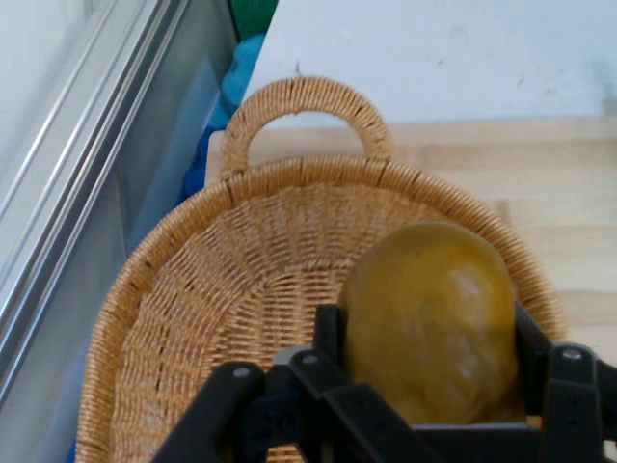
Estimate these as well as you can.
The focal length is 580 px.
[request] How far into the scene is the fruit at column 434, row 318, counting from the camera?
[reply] Around 153mm.
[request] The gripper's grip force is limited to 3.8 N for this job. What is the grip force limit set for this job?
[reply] The grip force limit is 3.8 N.
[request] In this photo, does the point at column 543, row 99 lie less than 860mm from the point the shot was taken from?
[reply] Yep.
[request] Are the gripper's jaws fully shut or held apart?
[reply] Held apart, around a round object
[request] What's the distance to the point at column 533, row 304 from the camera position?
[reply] Around 325mm.
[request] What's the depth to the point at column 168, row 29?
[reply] Around 639mm.
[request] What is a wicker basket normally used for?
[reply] It is normally used for holding or carrying things such as fruit or bread.
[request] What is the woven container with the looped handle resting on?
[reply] It is resting on a light wooden board.
